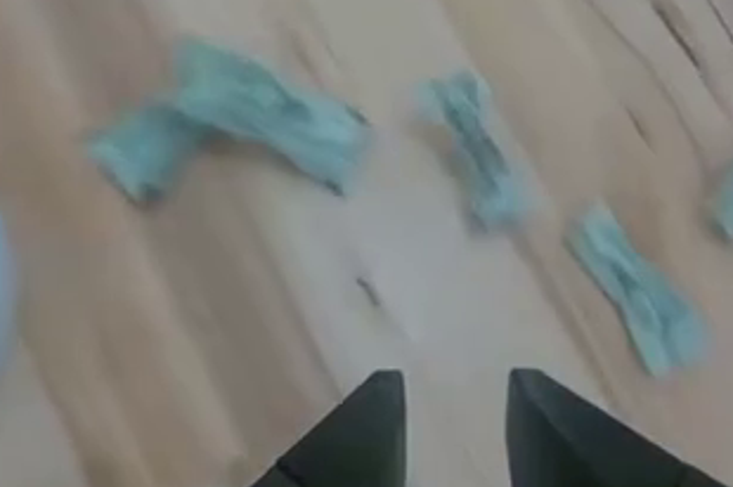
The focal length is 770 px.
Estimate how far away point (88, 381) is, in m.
0.234
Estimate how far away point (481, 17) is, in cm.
28.2
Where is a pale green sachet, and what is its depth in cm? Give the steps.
Position in the image: (660, 320)
Edges: (590, 211), (687, 365)
Size in the image = √((687 − 590)² + (365 − 211)²) = 182 px
Physical size ≈ 6.3 cm
Depth = focal length × physical size ÷ size in the image = 770 × 6.3 ÷ 182 = 26.7 cm
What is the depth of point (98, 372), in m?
0.235
